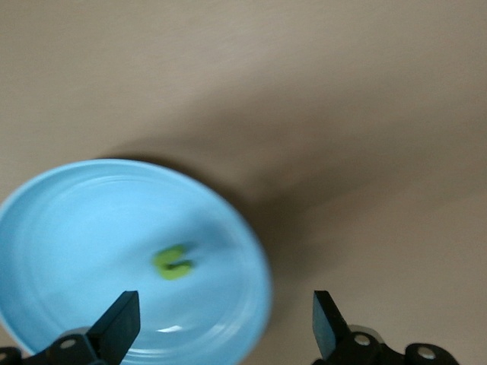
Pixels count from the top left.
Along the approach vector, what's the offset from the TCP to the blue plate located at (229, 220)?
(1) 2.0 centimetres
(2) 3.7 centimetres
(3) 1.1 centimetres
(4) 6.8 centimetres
2
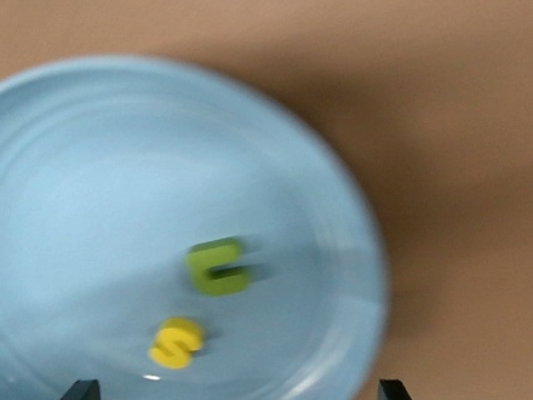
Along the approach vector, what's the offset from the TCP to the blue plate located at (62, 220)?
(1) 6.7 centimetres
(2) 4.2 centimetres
2
